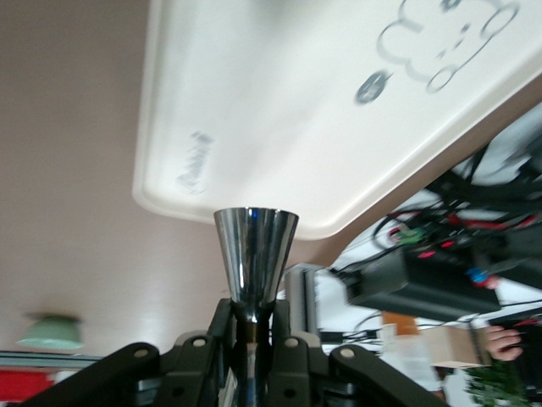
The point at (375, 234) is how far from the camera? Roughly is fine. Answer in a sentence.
Along the camera's viewing axis, the point at (375, 234) is 17 inches out.
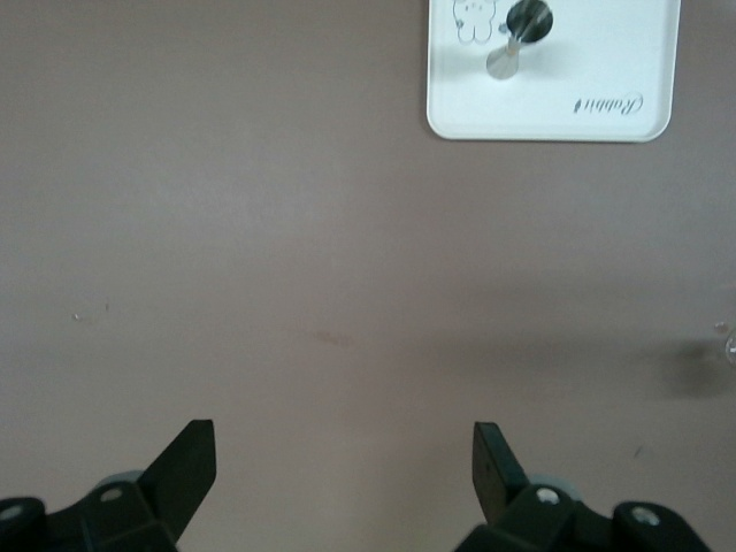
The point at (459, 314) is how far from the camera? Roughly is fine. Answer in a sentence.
Along the camera's viewing axis, the point at (459, 314) is 24 inches out.
